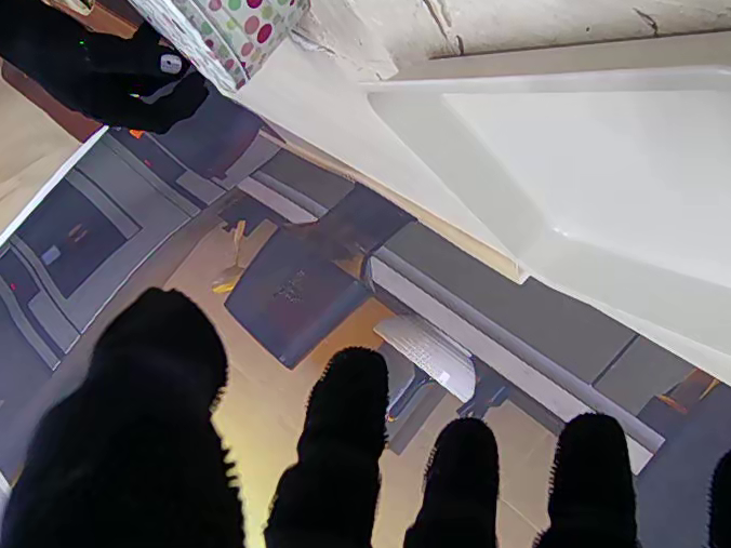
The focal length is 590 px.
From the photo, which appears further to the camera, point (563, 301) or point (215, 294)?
point (215, 294)

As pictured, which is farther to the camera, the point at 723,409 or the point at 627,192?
the point at 723,409

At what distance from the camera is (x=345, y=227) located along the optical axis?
31.16 inches

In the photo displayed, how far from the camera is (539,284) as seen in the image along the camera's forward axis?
62.8 centimetres

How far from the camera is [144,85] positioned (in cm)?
49.7

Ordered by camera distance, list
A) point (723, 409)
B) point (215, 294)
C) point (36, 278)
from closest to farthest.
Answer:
1. point (723, 409)
2. point (215, 294)
3. point (36, 278)

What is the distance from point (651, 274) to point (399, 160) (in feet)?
1.11

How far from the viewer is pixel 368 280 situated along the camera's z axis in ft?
2.40

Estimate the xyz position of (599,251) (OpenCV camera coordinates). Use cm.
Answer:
(17.1, -1.6, 41.9)

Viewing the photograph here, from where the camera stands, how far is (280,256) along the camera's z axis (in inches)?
32.24

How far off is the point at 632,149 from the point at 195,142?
0.89m

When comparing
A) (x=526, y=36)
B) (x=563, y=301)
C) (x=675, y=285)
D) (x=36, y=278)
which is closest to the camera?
(x=526, y=36)

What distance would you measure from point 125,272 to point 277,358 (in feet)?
1.18

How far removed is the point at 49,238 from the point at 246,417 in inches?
24.29

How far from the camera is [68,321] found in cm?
97.6

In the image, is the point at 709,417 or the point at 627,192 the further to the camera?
the point at 709,417

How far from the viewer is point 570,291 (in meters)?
0.44

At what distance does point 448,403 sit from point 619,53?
44.9cm

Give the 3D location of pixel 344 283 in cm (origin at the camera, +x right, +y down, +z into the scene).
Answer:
(-2.5, 1.3, 74.7)

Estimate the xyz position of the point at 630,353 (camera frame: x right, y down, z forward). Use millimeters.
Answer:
(259, 78, 551)

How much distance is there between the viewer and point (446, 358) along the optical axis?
24.84 inches

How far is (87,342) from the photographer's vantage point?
3.047 ft

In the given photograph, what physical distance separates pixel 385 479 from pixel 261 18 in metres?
0.43
